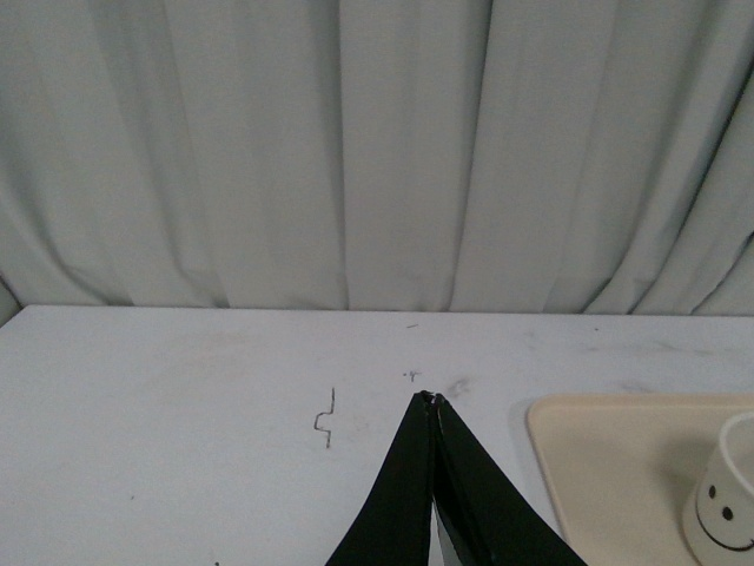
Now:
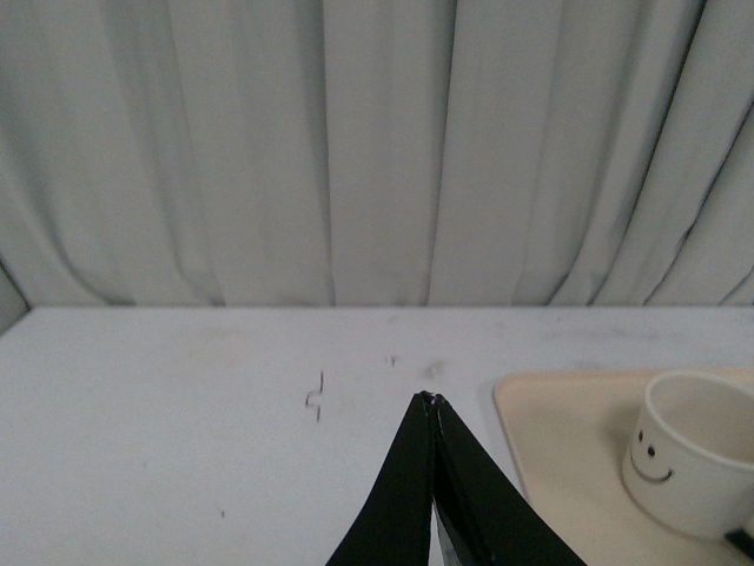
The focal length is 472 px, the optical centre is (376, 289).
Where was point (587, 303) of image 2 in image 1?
[628, 311]
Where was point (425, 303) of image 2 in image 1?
[448, 309]
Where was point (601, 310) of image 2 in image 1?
[645, 320]
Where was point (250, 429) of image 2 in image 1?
[251, 456]
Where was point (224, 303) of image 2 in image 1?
[228, 305]
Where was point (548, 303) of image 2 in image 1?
[584, 311]
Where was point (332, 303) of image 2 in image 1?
[346, 307]
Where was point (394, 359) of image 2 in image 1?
[413, 373]
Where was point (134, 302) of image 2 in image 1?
[132, 302]
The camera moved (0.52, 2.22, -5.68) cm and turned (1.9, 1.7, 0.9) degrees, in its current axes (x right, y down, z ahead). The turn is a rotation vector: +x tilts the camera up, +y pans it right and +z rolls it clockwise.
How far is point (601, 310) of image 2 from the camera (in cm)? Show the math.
In image 1: (645, 320)
Lens distortion: small
Corrected for the turn = (645, 320) rotated by (-1.9, -1.7, -0.9) degrees = (628, 331)
Disparity in x = 628 - 601 = 27 px
Pixels from centre = 628 - 376 = 252 px
Depth = (focal length * move right - pixels from centre * move ahead) / disparity = (472 * 0.52 - 252 * (-5.68)) / 27 = (245.44 - (-1431.36)) / 27 = 1676.8 / 27 = 62.1 cm
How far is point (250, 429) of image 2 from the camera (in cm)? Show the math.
In image 1: (251, 456)
Lens distortion: small
Corrected for the turn = (251, 456) rotated by (-1.9, -1.7, -0.9) degrees = (237, 477)
Disparity in y = 477 - 429 = 48 px
Pixels from centre = 477 - 289 = 188 px
Depth = (focal length * move down - pixels from centre * move ahead) / disparity = (472 * 2.22 - 188 * (-5.68)) / 48 = (1047.84 - (-1067.84)) / 48 = 2115.68 / 48 = 44.1 cm
